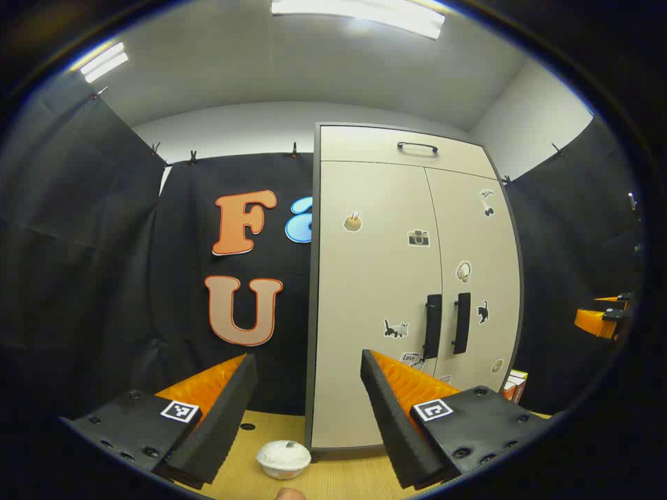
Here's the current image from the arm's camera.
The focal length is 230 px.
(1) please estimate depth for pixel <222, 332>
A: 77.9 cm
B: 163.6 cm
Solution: A
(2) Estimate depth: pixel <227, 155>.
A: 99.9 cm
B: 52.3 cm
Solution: A
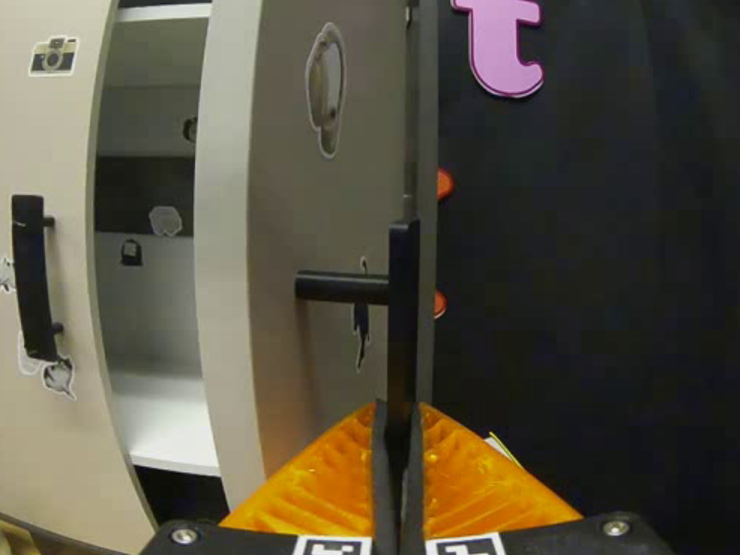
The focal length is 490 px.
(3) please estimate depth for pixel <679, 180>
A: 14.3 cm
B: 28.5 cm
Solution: B
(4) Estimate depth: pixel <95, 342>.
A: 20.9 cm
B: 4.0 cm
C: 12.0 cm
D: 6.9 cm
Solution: C
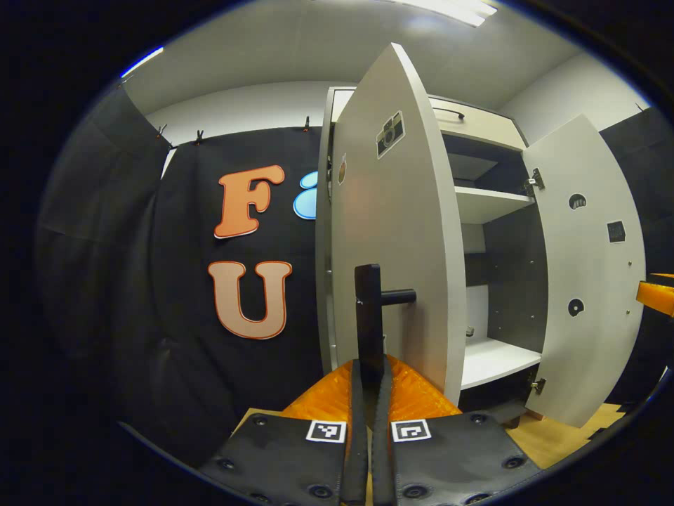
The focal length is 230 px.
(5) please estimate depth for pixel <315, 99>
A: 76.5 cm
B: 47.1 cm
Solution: A
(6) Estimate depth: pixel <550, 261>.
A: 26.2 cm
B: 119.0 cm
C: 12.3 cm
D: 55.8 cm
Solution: A
